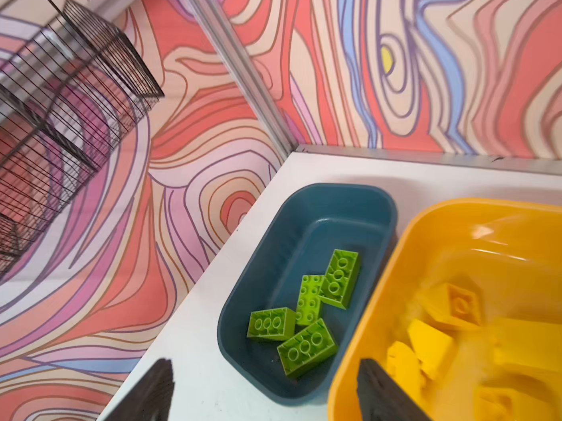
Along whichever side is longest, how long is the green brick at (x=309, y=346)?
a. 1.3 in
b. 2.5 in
b.
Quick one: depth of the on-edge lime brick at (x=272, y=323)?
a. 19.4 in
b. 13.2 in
b.
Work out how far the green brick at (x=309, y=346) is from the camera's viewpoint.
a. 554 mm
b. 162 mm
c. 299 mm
c.
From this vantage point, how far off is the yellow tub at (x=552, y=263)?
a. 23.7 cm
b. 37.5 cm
a.
